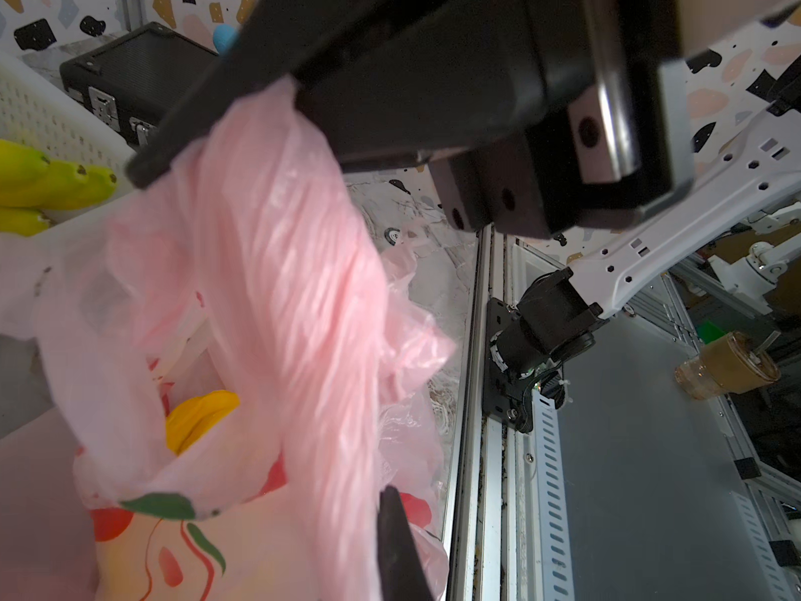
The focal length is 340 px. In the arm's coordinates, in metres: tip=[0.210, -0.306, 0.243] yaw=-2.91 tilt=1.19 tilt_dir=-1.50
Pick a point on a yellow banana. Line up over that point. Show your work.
Yellow banana: at (23, 222)
Where the gripper would land: (271, 572)
Error right in the image ≈ -0.250 m
Error up in the image ≈ 0.212 m
Image right, in the arm's axes = (cos(yaw), sin(yaw)) = (cos(-2.91), sin(-2.91)) = (-0.973, -0.230)
Image up, in the arm's axes = (-sin(yaw), cos(yaw)) = (0.230, -0.973)
Move = error right · image right + error up · image up = -0.250 · (-0.973, -0.230) + 0.212 · (0.230, -0.973) = (0.292, -0.149) m
Target = tip + move = (0.210, -0.306) + (0.292, -0.149) = (0.502, -0.455) m
Length of the move = √(0.292² + (-0.149)²) = 0.328 m
Lined up before moving (within 0.02 m)? 0.328 ≥ 0.02, so no
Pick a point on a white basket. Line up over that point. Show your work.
White basket: at (23, 109)
Where the gripper would land: (271, 572)
Error right in the image ≈ -0.290 m
Error up in the image ≈ 0.306 m
Image right, in the arm's axes = (cos(yaw), sin(yaw)) = (cos(-2.91), sin(-2.91)) = (-0.973, -0.230)
Image up, in the arm's axes = (-sin(yaw), cos(yaw)) = (0.230, -0.973)
Move = error right · image right + error up · image up = -0.290 · (-0.973, -0.230) + 0.306 · (0.230, -0.973) = (0.353, -0.231) m
Target = tip + move = (0.210, -0.306) + (0.353, -0.231) = (0.563, -0.537) m
Length of the move = √(0.353² + (-0.231)²) = 0.422 m
Lined up before moving (within 0.02 m)? 0.422 ≥ 0.02, so no
